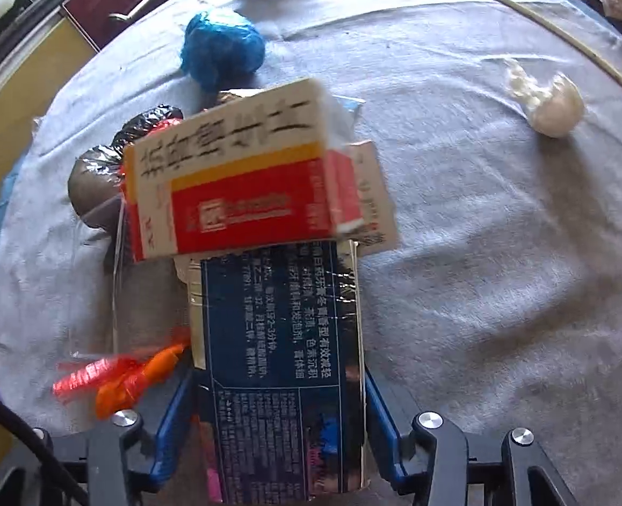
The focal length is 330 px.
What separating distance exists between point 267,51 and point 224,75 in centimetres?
6.4

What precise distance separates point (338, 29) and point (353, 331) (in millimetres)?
283

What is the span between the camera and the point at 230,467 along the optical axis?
0.301 ft

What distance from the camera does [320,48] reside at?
0.249m

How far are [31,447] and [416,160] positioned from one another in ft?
0.684

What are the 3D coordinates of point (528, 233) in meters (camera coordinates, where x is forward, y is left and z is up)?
(0.150, -0.117, 0.012)

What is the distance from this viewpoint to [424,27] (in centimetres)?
23.7

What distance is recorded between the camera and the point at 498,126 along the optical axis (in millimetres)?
180

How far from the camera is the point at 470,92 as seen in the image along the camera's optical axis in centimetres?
19.5

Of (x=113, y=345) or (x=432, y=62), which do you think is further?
(x=432, y=62)

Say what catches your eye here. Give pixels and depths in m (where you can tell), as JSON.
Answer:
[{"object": "white crumpled wad", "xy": [547, 101]}, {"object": "dark blue carton", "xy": [281, 362], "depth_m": 0.094}]

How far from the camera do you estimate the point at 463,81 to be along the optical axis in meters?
0.200

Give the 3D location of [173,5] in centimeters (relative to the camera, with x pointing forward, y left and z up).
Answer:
(42.5, 22.5, 44.4)

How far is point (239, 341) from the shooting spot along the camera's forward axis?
9.6 cm

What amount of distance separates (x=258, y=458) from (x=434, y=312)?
0.101 metres

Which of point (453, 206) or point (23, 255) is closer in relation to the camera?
point (453, 206)

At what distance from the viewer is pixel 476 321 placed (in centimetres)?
14.0

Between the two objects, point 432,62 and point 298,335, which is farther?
point 432,62
